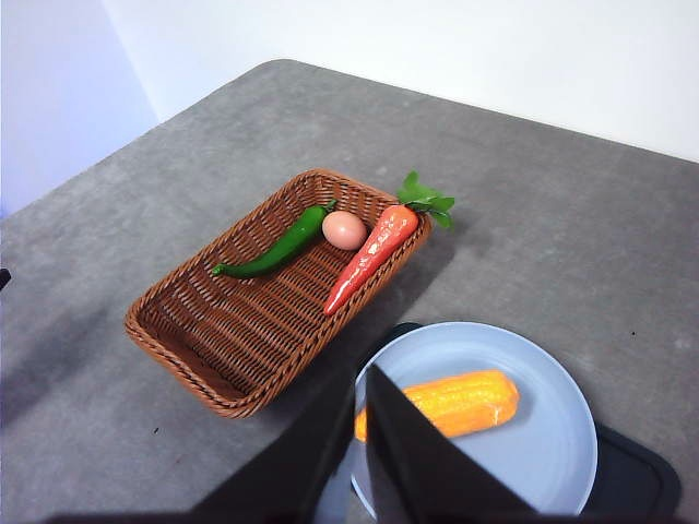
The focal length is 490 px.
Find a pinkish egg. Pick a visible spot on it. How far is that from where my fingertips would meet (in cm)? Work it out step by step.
Where the fingertips would meet: pixel (362, 378), depth ≈ 12.3 cm
Pinkish egg: pixel (344, 229), depth ≈ 54.8 cm
Forward = object depth − fingertip depth = 54.8 − 12.3 = 42.5 cm
Right of the fingertips ≈ -1.6 cm
Down from the fingertips ≈ -6.4 cm
Total distance = √(forward² + right² + down²) = √(42.5² + (-1.6)² + (-6.4)²) = 43.0 cm
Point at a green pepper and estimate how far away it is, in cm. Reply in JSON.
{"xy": [279, 249], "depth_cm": 56.0}
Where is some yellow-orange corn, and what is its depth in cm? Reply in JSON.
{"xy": [464, 401], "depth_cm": 39.0}
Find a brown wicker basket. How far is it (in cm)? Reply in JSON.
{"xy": [217, 329], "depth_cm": 52.7}
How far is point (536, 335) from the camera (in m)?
0.481
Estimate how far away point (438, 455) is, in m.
0.078
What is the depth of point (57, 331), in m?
0.571
